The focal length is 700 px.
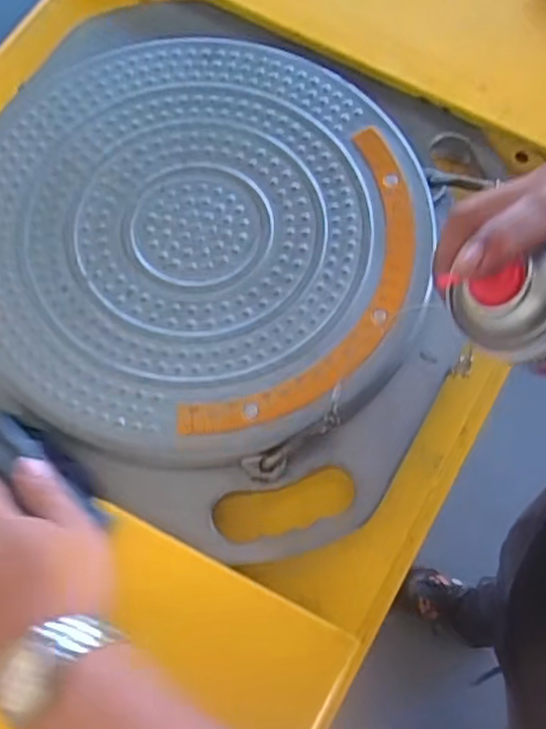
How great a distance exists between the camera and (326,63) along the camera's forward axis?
0.58 metres

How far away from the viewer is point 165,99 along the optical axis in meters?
0.57

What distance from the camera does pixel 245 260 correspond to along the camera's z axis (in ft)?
1.69

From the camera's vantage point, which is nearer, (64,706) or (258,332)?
(64,706)

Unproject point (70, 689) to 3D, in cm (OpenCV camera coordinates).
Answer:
(-9.9, 15.9, 33.9)

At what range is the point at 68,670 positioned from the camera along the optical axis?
345 mm

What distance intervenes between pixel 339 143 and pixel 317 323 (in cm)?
14.7

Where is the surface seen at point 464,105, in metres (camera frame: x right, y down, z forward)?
(0.150, -0.197, 0.566)

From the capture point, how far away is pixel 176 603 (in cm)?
40.9

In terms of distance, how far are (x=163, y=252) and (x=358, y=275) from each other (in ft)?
0.45

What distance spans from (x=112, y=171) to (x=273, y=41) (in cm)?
16.5

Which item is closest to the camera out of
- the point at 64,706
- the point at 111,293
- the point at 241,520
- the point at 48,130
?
the point at 64,706

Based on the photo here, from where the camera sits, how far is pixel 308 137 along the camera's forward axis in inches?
21.73

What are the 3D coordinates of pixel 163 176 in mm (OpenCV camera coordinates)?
(-76, -131, 548)

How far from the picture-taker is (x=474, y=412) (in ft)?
1.66

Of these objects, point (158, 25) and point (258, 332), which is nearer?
point (258, 332)

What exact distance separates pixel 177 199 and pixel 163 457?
7.46 inches

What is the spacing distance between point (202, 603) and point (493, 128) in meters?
0.42

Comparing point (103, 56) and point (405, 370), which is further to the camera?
point (103, 56)

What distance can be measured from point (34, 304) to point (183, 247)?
0.353 ft

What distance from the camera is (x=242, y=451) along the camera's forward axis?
461 mm

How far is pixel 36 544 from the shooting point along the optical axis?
1.320 feet

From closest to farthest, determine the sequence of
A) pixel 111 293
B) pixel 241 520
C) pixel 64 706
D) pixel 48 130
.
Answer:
pixel 64 706 < pixel 241 520 < pixel 111 293 < pixel 48 130
